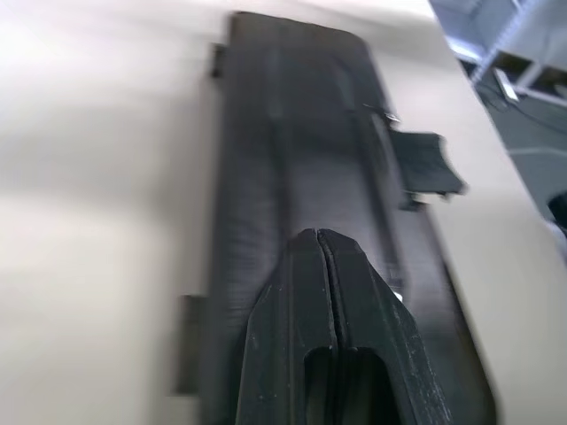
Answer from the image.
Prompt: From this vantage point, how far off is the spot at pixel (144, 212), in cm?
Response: 11.5

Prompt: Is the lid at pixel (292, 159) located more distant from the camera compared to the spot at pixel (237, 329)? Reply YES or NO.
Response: YES

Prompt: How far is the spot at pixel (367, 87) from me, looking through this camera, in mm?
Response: 160

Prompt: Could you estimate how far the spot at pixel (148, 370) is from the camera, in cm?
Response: 9.0

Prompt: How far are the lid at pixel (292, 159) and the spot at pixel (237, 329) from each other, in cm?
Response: 6.4

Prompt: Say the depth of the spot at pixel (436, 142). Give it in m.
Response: 0.145

